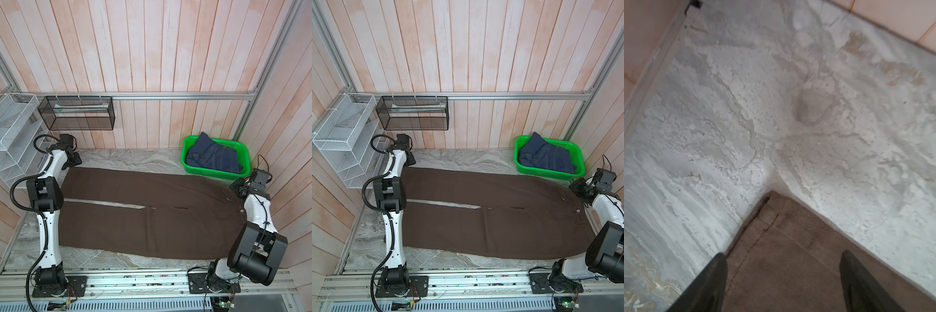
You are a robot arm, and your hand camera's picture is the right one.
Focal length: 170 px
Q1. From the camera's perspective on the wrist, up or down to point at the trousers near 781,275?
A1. Down

